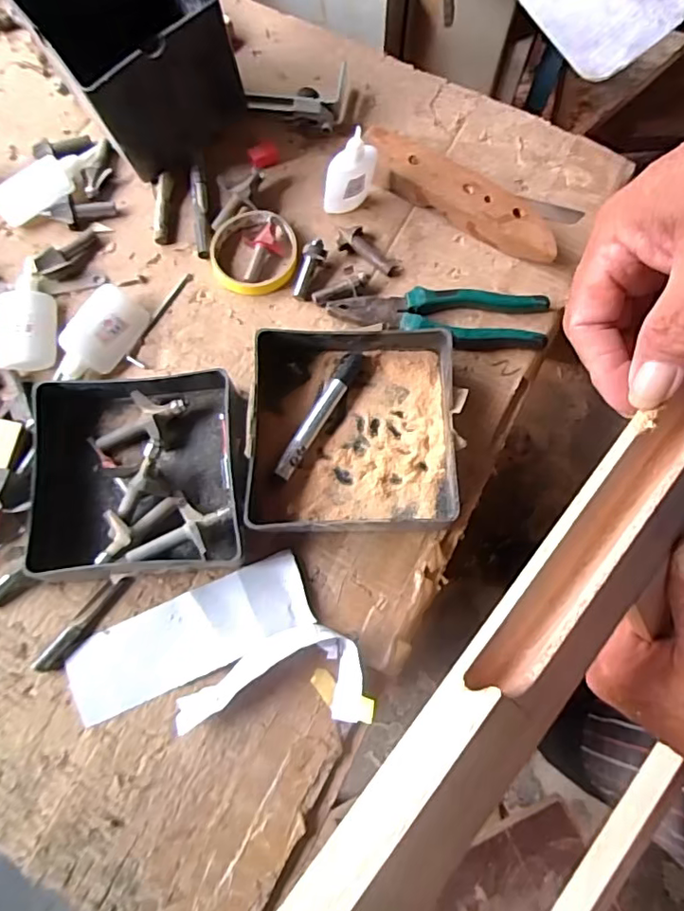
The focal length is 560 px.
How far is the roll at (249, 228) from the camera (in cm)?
53.7
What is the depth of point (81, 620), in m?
0.45
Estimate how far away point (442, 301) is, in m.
0.51
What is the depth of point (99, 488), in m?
0.45
